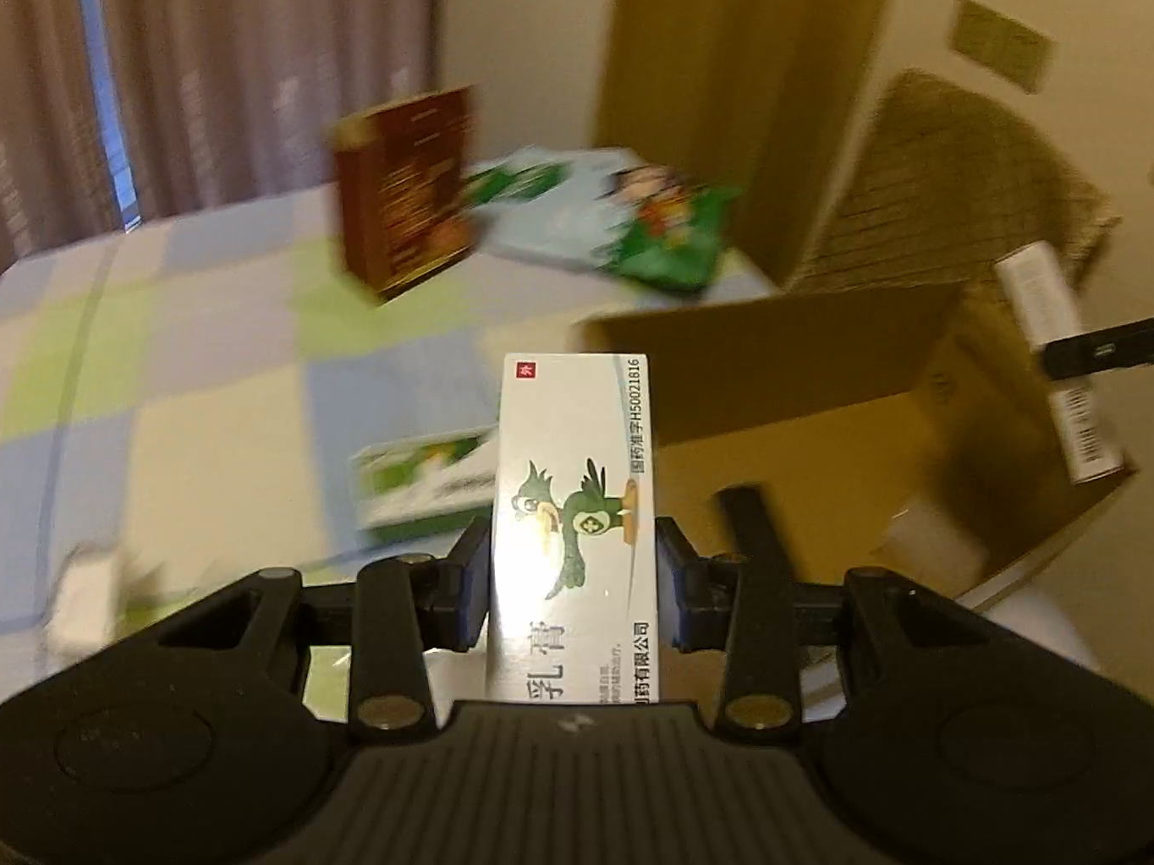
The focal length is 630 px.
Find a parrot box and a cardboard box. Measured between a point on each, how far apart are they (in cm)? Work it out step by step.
Parrot box: at (574, 527), depth ≈ 14.0 cm
Cardboard box: at (865, 405), depth ≈ 49.5 cm
Difference in the image plane ≈ 24.6 cm
Depth difference = 49.5 - 14.0 = 35.5 cm
Total distance = sqrt(difference in the image plane^2 + depth difference^2) = sqrt(24.6^2 + 35.5^2) = 43.2 cm
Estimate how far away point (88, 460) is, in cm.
36.0
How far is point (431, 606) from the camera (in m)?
0.099
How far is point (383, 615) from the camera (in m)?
0.082
